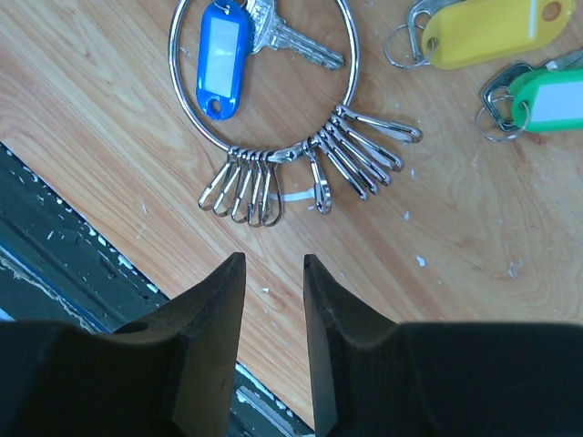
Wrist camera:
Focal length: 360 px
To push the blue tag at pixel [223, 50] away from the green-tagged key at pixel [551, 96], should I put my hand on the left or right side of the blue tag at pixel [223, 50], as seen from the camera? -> right
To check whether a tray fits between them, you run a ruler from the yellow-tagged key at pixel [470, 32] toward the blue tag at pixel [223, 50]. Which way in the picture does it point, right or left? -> left
